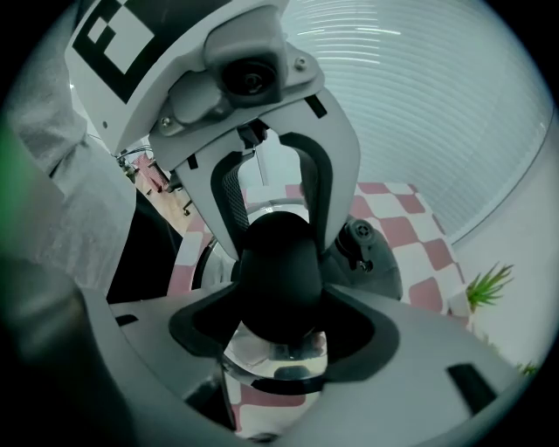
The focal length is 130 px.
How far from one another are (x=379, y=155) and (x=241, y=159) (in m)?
0.464

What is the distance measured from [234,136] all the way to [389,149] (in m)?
0.463

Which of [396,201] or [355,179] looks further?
[396,201]

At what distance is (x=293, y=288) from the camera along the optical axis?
0.096 meters

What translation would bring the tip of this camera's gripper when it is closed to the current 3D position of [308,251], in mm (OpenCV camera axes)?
(30, -27, 4)

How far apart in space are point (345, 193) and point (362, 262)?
0.082 m

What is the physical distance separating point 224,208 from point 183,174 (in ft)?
0.115

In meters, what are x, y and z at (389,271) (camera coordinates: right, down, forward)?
(0.113, 0.053, 0.113)

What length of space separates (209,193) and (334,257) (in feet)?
0.397

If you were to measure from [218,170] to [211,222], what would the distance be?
39 mm

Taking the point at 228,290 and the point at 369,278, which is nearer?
the point at 228,290

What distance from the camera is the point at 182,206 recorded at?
1351mm

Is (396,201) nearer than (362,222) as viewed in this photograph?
No

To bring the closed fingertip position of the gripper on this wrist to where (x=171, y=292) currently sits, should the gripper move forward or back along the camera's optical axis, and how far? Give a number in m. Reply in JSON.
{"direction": "forward", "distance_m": 0.062}

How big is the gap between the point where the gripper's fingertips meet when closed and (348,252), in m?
0.077

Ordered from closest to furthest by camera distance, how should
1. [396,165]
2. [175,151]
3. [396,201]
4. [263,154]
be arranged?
[175,151]
[396,201]
[396,165]
[263,154]

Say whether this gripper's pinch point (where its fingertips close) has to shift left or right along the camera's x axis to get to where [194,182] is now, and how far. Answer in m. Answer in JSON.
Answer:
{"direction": "left", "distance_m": 0.049}

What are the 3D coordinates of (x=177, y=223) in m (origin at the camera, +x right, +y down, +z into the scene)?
(-1.122, 0.034, 1.205)

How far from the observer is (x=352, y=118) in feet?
1.034

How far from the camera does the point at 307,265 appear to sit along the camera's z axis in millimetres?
104

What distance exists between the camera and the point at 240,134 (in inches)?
2.64

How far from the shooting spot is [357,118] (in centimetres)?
30.6

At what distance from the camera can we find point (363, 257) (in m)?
0.116

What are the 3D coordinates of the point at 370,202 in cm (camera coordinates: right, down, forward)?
(19.1, -4.0, 25.3)

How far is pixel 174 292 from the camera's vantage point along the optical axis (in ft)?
0.555

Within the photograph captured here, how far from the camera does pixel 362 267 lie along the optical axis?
0.383 ft

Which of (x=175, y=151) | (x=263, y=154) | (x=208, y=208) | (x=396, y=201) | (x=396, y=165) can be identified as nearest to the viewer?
(x=175, y=151)
